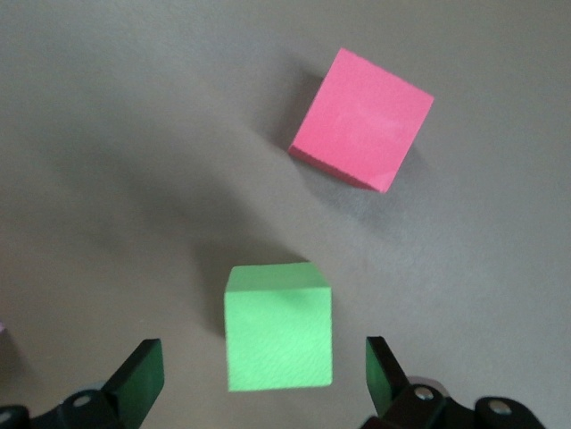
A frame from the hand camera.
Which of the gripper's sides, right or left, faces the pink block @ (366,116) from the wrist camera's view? right
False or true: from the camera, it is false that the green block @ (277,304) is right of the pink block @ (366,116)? true
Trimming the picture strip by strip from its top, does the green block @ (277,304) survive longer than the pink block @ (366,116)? yes
